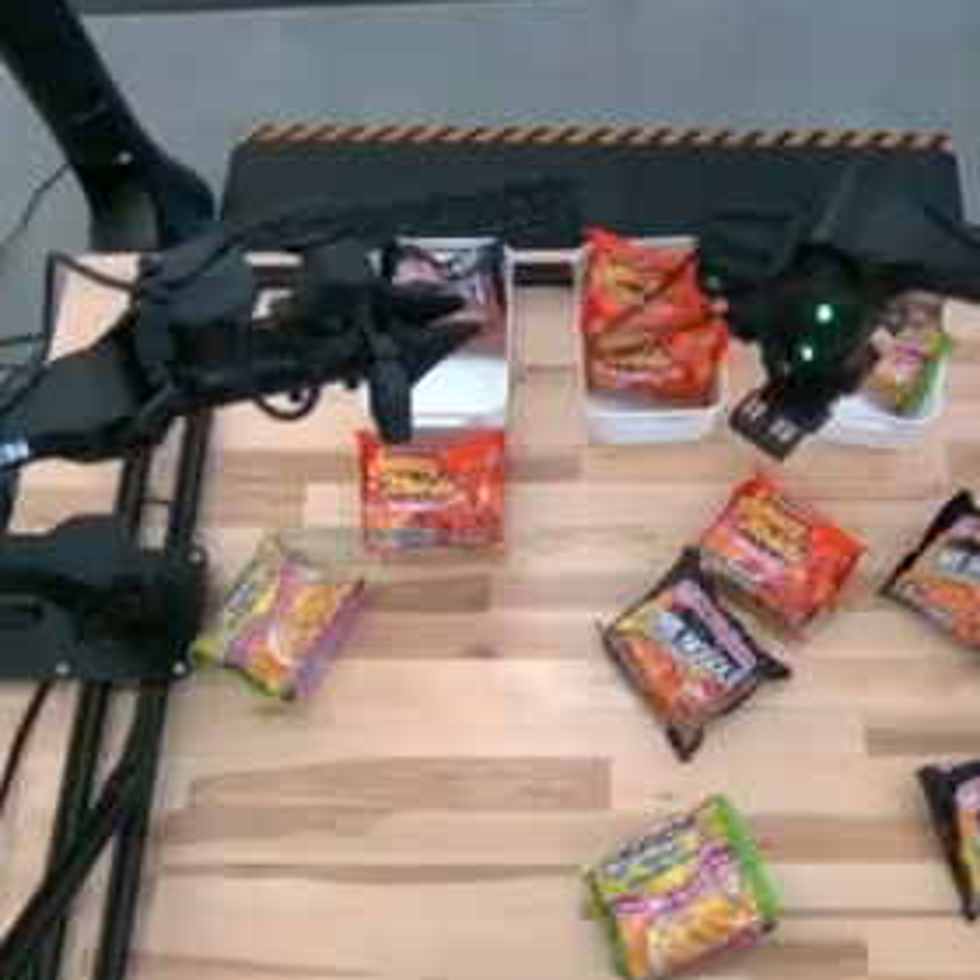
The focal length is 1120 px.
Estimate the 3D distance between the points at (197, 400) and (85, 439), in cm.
7.5
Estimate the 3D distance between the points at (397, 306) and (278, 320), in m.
0.093
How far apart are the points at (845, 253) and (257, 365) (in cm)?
40.6
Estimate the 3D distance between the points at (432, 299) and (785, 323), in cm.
27.1
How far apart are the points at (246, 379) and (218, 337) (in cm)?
6.1
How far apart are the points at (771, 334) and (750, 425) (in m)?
0.076
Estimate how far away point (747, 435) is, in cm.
88.1
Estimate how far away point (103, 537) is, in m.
0.910
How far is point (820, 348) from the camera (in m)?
0.844
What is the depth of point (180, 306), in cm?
69.0
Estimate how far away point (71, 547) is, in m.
0.892
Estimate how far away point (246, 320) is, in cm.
72.2
